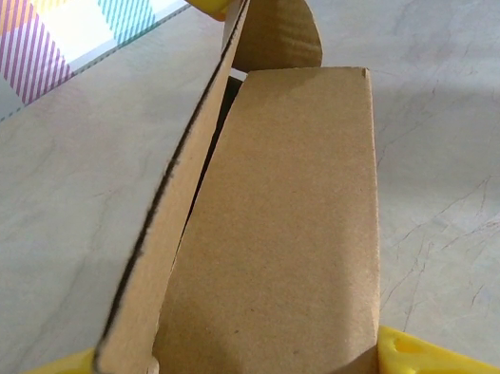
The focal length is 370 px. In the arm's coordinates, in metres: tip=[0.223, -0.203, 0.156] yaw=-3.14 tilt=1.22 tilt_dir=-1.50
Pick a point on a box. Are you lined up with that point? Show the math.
Box: pixel (240, 333)
Going straight down, the gripper lands at: (259, 352)
Gap right in the picture ≈ -0.001 m
Gap up in the picture ≈ -0.004 m
Picture right, in the arm's axes = (cos(yaw), sin(yaw)) = (cos(-3.14), sin(-3.14)) = (-1.000, -0.002)
Picture up, in the arm's axes = (-sin(yaw), cos(yaw)) = (0.002, -1.000)
Move = gap right * picture right + gap up * picture up = -0.001 * (-1.000, -0.002) + (-0.004) * (0.002, -1.000) = (0.001, 0.004) m
Target = tip + move = (0.223, -0.203) + (0.001, 0.004) = (0.224, -0.199) m
Length of the move = sqrt(0.001^2 + 0.004^2) = 0.004 m
Lined up (within 0.02 m)? 0.004 < 0.02, so yes
